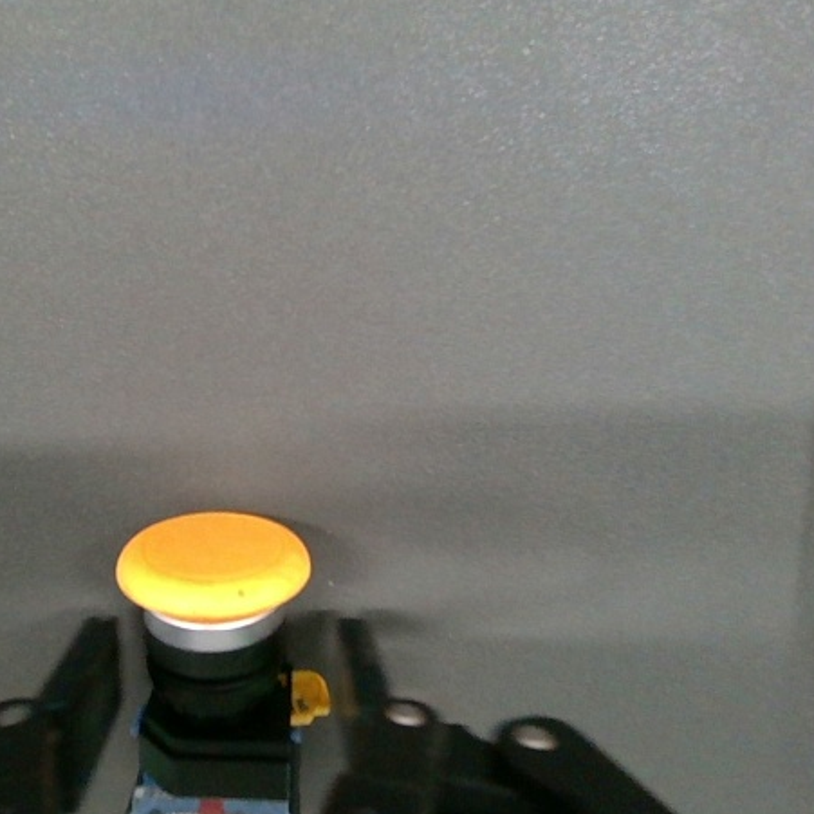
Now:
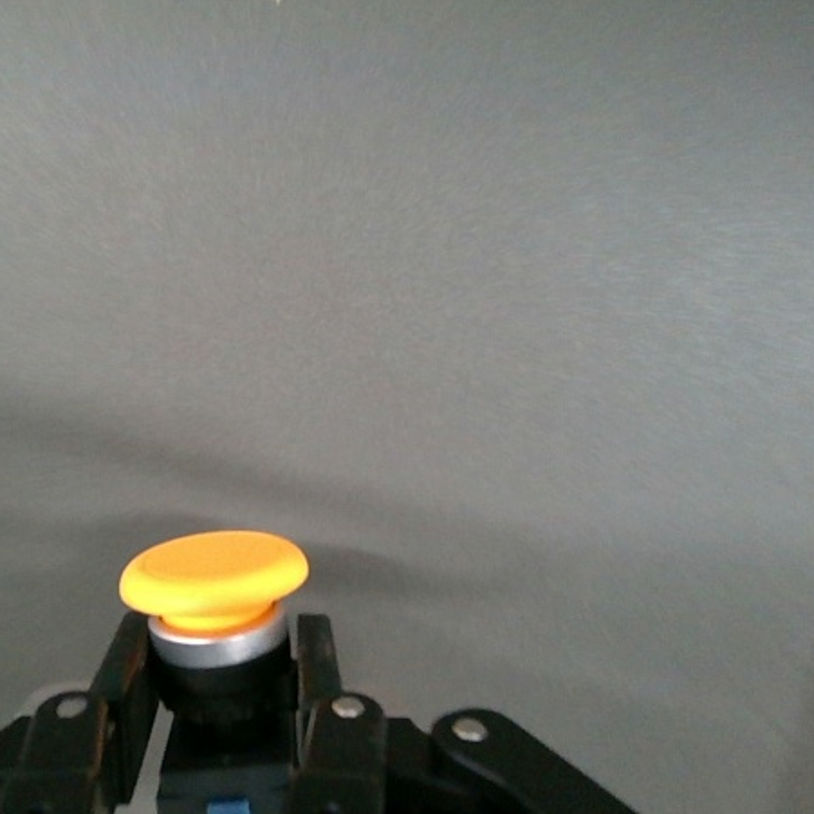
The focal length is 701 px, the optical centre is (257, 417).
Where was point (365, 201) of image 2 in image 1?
out of view
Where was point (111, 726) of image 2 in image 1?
on the gripper
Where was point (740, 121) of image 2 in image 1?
out of view
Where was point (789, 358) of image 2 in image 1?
out of view
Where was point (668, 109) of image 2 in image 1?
out of view
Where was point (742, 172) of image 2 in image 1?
out of view
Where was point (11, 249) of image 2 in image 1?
out of view
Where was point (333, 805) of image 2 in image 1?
on the gripper
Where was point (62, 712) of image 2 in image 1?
on the gripper
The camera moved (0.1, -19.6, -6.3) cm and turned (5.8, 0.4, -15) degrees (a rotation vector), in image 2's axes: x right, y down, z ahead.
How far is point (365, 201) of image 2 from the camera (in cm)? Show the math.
Match in image 1: out of view, so can't triangulate
Depth: about 18.6 cm
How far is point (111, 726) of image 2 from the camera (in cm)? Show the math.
Match in image 1: it moves with the camera, so can't triangulate
Depth: about 12.0 cm
